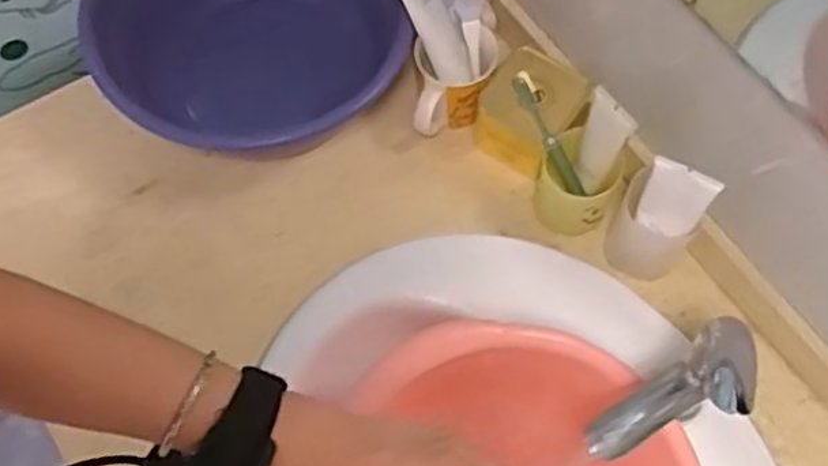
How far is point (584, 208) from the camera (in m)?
0.798
